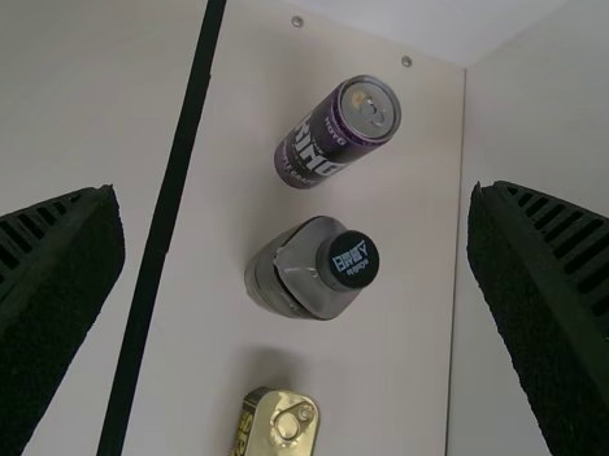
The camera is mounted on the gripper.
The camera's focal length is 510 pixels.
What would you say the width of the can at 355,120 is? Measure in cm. 5.3 cm
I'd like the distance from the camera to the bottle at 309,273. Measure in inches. 13.8 in
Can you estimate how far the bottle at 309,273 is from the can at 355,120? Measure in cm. 11.7 cm
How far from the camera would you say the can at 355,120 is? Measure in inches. 15.0 in
